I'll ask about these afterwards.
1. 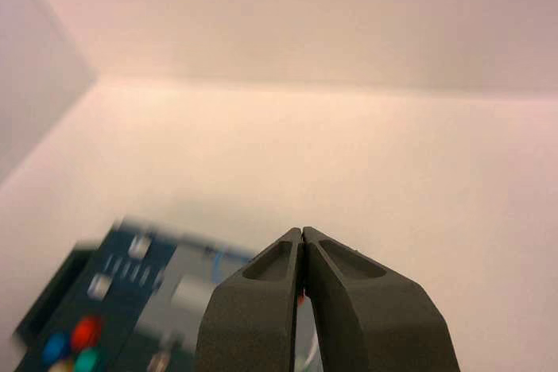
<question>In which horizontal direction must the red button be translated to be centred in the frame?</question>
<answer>right</answer>
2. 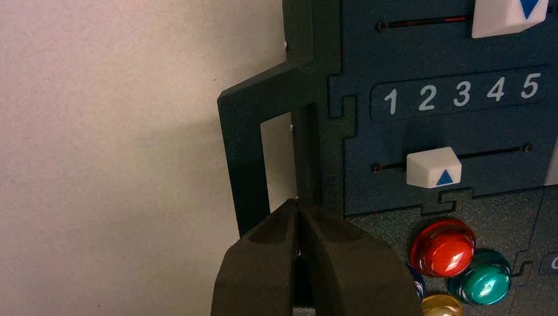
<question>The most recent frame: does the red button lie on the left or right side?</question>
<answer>right</answer>
